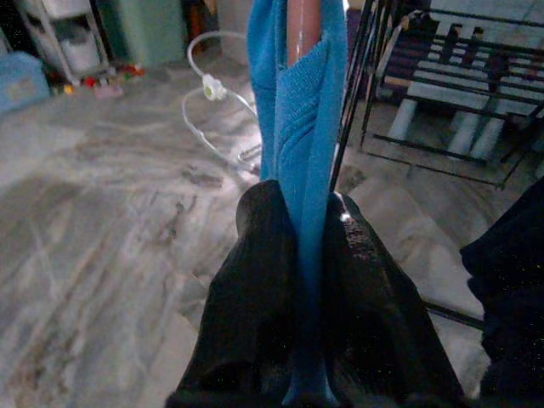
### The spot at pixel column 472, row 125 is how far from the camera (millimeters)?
Estimated at 1327 mm.

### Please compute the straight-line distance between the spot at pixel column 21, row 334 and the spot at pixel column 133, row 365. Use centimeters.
29.2 cm or so.

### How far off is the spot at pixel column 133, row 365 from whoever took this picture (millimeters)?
790 mm, roughly.

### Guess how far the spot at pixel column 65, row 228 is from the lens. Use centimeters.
Depth: 106.6 cm.

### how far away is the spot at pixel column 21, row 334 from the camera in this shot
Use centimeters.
82.8 cm.

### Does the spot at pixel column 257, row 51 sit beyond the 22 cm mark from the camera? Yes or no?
no

